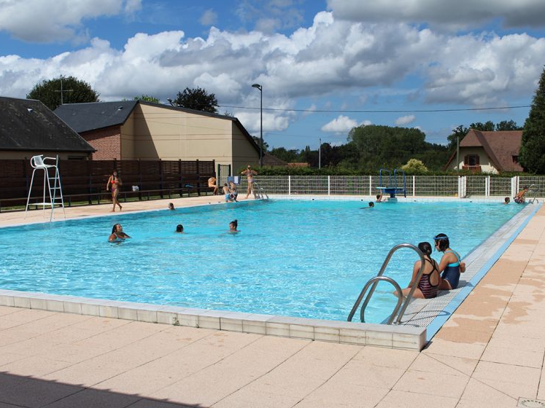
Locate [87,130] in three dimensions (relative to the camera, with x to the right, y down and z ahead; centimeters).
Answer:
(-1362, -539, 4134)

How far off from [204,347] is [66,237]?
12560 millimetres

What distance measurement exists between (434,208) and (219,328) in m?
21.8

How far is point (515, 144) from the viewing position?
67.9 meters

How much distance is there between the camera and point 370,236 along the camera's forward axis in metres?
17.4

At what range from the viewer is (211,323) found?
5.91m

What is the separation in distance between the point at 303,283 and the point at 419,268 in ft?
15.0

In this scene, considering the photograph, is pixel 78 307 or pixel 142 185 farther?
pixel 142 185

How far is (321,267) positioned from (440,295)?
4802 millimetres

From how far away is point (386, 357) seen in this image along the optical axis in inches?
198

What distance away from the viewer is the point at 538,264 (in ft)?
31.7

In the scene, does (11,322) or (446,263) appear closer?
(11,322)

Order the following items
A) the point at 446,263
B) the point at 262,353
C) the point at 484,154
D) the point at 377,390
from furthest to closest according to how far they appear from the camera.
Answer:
the point at 484,154 → the point at 446,263 → the point at 262,353 → the point at 377,390

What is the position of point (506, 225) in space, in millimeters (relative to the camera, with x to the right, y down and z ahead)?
(7106, 653, 17015)

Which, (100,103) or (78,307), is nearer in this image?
(78,307)

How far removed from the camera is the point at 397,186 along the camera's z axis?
32.7 m

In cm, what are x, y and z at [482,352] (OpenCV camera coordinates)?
(190, 135, 508)

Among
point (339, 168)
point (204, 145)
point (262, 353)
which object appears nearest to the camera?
point (262, 353)

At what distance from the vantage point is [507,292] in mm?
7529

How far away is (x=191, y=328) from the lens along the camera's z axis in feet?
19.6

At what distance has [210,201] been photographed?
28.0m

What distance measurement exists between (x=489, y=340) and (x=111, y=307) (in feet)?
13.3

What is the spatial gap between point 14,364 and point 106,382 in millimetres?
1009
